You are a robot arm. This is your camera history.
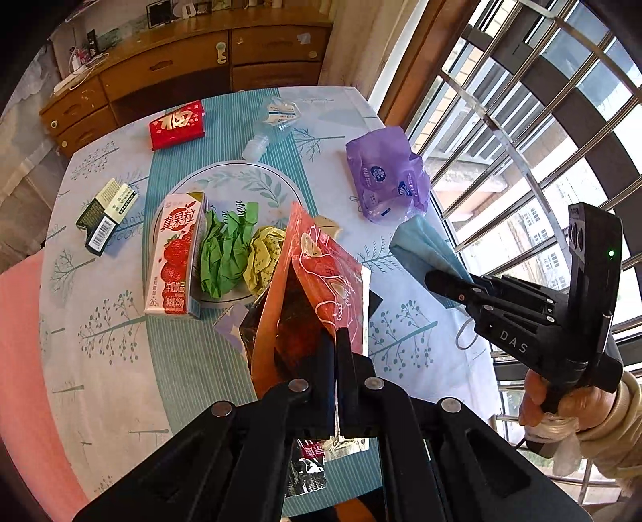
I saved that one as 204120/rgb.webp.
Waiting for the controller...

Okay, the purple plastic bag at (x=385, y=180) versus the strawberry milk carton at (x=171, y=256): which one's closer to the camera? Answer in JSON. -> {"value": "strawberry milk carton"}
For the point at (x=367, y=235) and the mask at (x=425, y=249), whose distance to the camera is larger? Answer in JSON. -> {"value": "point at (x=367, y=235)"}
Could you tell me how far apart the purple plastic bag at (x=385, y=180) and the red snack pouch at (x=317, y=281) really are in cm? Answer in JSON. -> {"value_cm": 23.9}
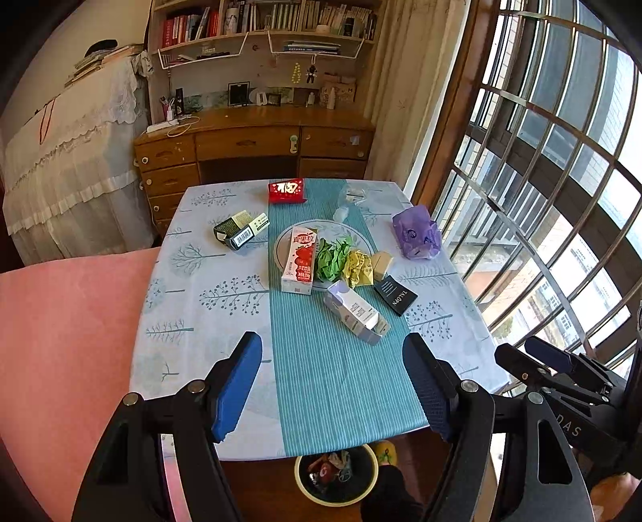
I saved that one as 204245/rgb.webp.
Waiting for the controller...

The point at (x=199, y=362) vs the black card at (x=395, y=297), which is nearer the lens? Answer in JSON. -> {"value": "point at (x=199, y=362)"}
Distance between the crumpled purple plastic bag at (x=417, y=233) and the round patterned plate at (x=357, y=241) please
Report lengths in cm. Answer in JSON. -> {"value_cm": 14.6}
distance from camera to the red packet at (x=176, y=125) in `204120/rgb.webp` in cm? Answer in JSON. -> {"value_cm": 27.4}
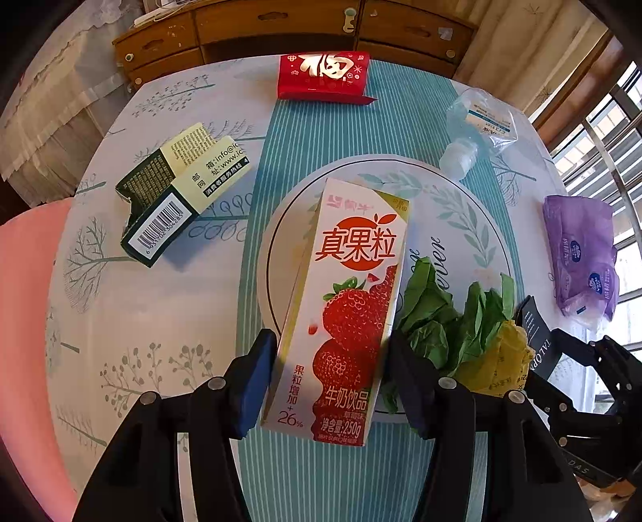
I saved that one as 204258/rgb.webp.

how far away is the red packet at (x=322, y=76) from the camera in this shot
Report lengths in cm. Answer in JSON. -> {"value_cm": 18.1}
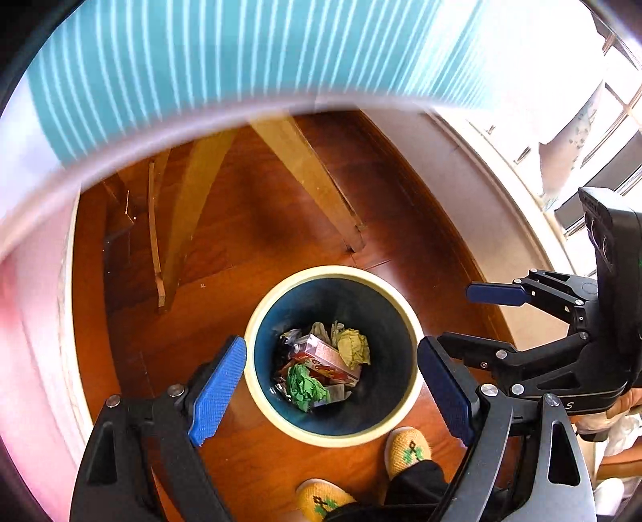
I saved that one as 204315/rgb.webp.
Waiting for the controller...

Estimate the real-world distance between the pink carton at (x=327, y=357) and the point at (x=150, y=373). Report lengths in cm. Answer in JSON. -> {"value_cm": 42.0}
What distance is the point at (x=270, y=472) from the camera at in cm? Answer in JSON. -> {"value_cm": 41.6}
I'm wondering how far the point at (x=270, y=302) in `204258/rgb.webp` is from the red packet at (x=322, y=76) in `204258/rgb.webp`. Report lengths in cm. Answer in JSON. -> {"value_cm": 21.0}
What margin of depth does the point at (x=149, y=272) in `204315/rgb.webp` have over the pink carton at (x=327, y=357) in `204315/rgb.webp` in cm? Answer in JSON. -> {"value_cm": 9.8}
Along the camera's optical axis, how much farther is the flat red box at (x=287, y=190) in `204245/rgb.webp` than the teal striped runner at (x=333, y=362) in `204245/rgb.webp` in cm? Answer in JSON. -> {"value_cm": 23.2}
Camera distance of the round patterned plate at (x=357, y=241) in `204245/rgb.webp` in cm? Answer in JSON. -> {"value_cm": 54.2}
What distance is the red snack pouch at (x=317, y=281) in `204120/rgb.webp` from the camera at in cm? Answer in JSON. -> {"value_cm": 12.8}
